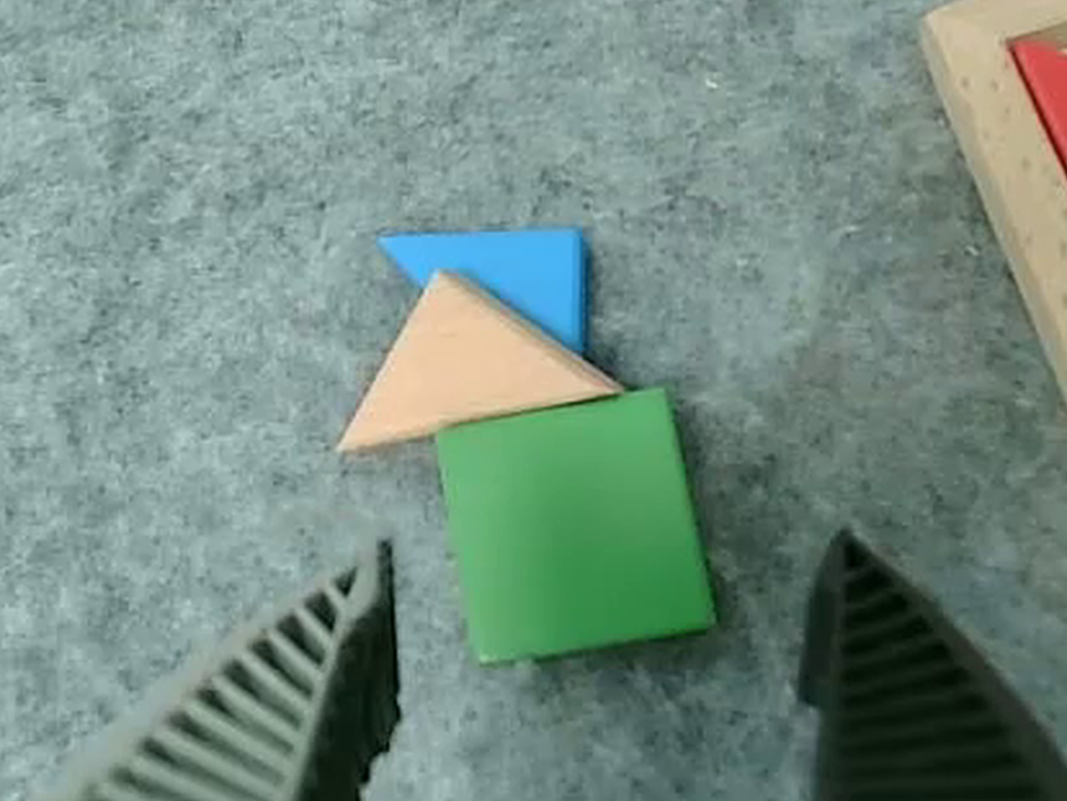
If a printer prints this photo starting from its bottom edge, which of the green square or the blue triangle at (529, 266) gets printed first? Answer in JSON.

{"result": "the green square"}

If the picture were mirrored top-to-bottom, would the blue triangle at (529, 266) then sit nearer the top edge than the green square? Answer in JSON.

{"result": "no"}

